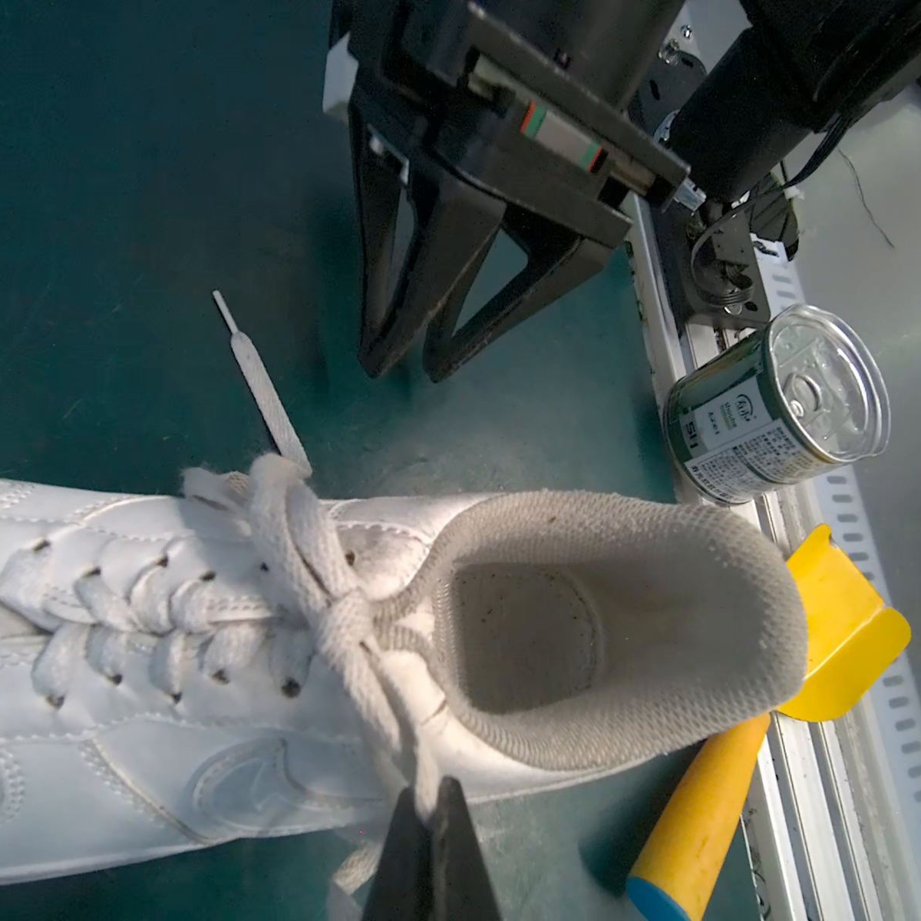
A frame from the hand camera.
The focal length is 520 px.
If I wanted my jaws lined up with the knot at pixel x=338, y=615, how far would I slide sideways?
left by 16 millimeters
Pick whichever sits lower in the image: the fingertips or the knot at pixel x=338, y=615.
the fingertips
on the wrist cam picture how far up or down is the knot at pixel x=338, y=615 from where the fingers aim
up by 27 millimeters
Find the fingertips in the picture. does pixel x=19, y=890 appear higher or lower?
lower
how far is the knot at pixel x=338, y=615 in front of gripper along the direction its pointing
18 millimeters
